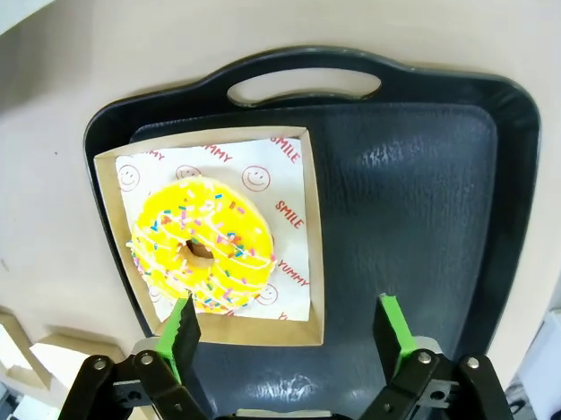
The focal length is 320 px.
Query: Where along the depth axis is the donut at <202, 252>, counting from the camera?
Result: ~19.7 cm
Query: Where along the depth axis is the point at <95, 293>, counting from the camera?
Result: ~27.5 cm
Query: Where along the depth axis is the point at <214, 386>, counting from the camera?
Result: ~29.7 cm
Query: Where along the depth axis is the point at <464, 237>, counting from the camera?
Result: ~20.6 cm
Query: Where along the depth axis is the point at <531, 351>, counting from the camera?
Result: ~131.9 cm
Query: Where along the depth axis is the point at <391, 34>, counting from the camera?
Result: ~16.5 cm
